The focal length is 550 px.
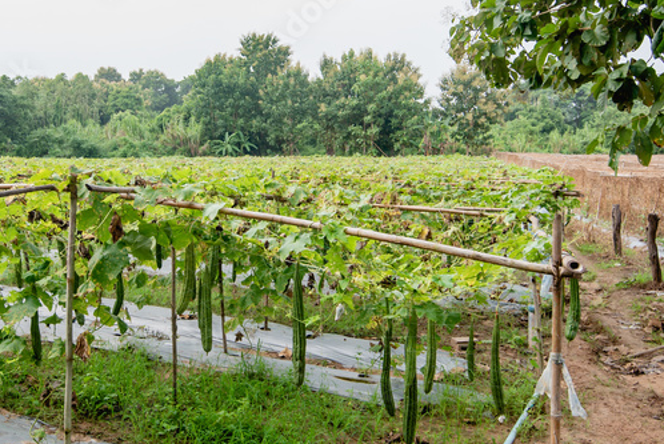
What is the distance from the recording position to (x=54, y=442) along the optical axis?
157 inches

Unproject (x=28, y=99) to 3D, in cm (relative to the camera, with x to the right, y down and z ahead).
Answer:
(-2347, -945, 3893)

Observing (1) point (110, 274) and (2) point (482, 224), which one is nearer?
(1) point (110, 274)

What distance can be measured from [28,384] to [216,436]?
2030 millimetres

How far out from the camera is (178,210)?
4.01 metres

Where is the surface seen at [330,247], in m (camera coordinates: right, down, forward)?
(-0.05, 0.15, 3.58)

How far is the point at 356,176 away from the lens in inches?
387

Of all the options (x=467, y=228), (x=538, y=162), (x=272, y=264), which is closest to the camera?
(x=272, y=264)

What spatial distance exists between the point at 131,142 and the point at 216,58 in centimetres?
1095

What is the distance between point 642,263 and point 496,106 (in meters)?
31.6

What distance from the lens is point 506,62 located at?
6.80m

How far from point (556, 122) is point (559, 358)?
57947mm

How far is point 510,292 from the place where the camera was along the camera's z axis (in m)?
9.26

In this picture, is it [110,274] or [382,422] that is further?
[382,422]

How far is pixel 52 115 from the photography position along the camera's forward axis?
42.5 meters

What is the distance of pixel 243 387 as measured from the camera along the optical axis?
16.9ft

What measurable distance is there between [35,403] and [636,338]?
298 inches

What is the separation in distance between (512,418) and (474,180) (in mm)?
4861

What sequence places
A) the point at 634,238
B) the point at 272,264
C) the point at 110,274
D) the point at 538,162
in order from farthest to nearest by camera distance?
the point at 538,162
the point at 634,238
the point at 272,264
the point at 110,274

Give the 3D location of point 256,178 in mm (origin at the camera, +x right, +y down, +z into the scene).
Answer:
(-831, -471, 5692)

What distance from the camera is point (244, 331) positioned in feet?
19.3

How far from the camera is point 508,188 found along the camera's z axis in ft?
25.1

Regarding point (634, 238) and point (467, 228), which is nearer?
point (467, 228)
